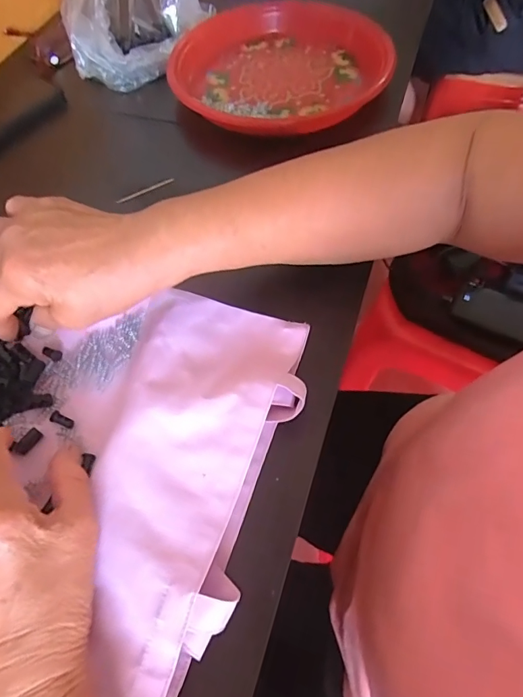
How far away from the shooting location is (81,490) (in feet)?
0.829

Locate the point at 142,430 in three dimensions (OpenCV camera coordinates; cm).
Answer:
(-7.7, 5.2, 28.6)

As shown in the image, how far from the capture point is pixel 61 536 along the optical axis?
0.222 meters

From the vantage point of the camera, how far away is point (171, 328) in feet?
1.091

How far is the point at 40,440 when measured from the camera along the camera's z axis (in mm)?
304

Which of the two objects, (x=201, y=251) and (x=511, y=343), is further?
(x=511, y=343)

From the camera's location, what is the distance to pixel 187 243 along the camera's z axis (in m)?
0.278

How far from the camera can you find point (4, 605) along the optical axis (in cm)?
20.0

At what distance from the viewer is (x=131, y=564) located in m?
0.244

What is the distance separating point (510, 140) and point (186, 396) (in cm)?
25.5

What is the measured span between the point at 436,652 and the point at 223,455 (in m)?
0.154

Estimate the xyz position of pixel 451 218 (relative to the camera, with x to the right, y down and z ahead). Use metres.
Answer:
(0.130, -0.089, 0.314)

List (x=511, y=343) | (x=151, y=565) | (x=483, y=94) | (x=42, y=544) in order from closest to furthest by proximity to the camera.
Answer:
1. (x=42, y=544)
2. (x=151, y=565)
3. (x=511, y=343)
4. (x=483, y=94)

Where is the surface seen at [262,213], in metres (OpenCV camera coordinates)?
(0.000, -0.085, 0.284)

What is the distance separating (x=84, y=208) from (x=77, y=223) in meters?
0.024

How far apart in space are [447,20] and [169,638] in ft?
3.629

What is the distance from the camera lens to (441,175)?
11.29 inches

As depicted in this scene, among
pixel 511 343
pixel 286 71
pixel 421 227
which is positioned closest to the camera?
pixel 421 227

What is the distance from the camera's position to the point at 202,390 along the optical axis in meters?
0.297

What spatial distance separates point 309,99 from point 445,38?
637mm

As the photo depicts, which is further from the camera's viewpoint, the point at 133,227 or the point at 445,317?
the point at 445,317

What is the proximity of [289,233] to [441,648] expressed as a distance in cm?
25.0

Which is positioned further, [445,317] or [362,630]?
[445,317]
